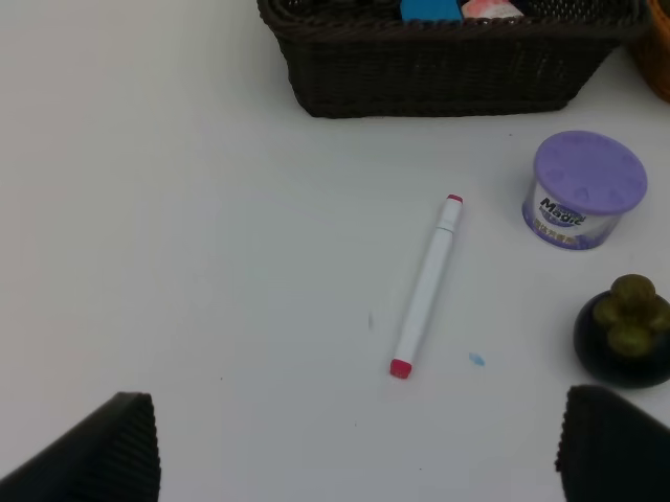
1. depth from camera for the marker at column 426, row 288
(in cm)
43.8
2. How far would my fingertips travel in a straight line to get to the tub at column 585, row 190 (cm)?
36.7
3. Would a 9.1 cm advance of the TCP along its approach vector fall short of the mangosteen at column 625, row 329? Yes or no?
yes
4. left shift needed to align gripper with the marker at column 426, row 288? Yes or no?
no
